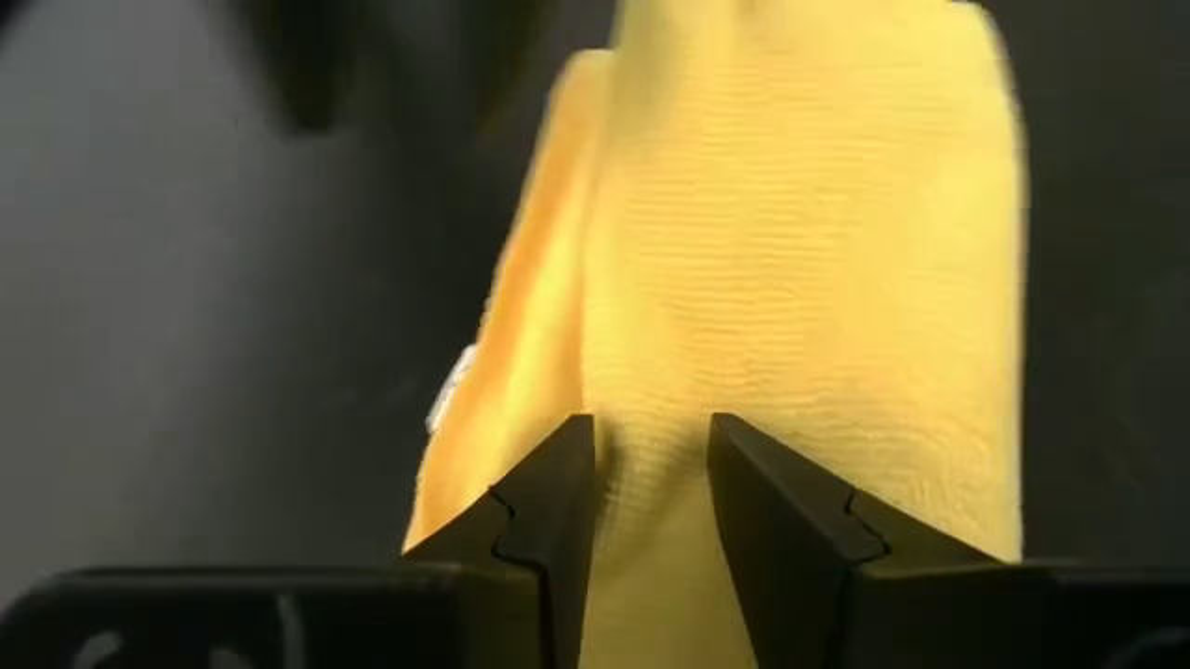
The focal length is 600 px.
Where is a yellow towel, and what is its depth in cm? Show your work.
Pixel: (757, 270)
Endpoints: (481, 331), (1018, 337)
Size in pixels = sqrt((1018 - 481)^2 + (337 - 331)^2) = 537 px
Actual size ≈ 10.3 cm
Depth = focal length * actual size / size in pixels = 600 * 10.3 / 537 = 11.5 cm
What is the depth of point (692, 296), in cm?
11.6
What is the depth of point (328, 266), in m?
0.171
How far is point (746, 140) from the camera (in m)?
0.125
